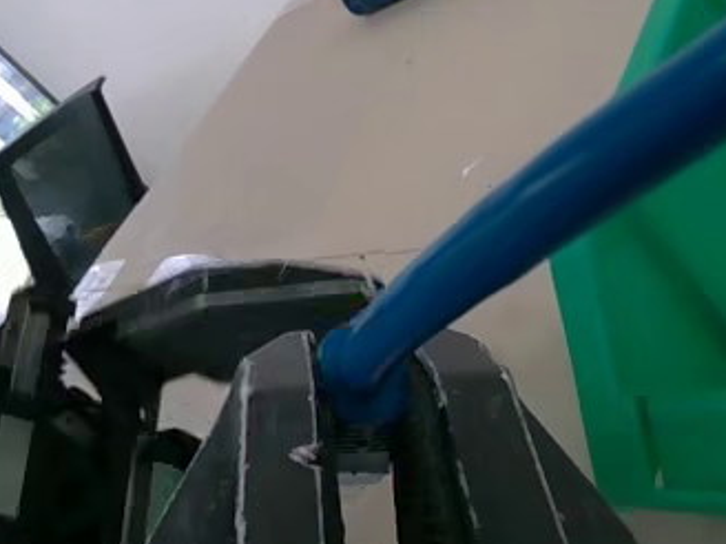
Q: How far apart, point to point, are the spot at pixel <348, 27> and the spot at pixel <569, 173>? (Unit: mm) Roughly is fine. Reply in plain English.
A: The spot at pixel <569, 173> lies at a distance from the spot at pixel <348, 27> of about 656 millimeters.
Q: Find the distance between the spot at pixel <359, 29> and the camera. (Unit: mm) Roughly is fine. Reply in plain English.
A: Seen from the camera, the spot at pixel <359, 29> lies at a depth of 667 millimeters.
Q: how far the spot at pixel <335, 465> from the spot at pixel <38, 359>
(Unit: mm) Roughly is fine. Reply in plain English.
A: The vector from the spot at pixel <335, 465> to the spot at pixel <38, 359> has a length of 118 millimeters.
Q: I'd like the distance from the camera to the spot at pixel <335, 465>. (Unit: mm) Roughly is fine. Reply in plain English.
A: Seen from the camera, the spot at pixel <335, 465> lies at a depth of 70 millimeters.
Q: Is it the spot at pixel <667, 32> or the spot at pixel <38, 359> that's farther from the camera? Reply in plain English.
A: Of the spot at pixel <667, 32> and the spot at pixel <38, 359>, the one sitting further away is the spot at pixel <667, 32>.
